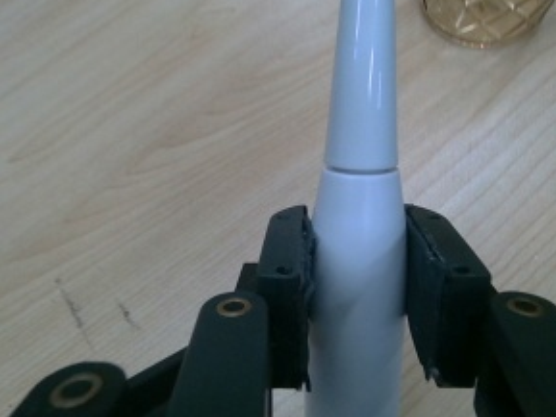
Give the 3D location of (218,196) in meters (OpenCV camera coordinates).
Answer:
(-0.030, -0.006, 0.217)

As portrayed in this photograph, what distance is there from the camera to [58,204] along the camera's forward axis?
0.763 ft

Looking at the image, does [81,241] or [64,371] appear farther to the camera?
[81,241]

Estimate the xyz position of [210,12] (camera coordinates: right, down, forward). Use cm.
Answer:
(-4.1, -12.1, 26.3)

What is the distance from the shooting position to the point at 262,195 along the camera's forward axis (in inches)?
8.40

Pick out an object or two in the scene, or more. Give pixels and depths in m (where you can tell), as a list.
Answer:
- amber glass mug (485, 12)
- thick white handle (356, 275): 0.089 m

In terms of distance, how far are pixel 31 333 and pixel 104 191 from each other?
0.077 m

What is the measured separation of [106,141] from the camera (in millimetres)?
242

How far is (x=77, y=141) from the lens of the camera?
0.245 m

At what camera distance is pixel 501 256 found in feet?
0.594

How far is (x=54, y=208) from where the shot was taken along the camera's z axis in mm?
232

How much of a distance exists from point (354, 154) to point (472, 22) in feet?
0.562

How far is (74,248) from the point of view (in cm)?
22.1

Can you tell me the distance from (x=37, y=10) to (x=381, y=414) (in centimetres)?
31.8

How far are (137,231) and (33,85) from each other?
0.409 ft

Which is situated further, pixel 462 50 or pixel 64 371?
pixel 462 50

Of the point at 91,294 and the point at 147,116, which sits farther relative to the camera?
the point at 147,116

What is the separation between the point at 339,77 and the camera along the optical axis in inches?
3.36
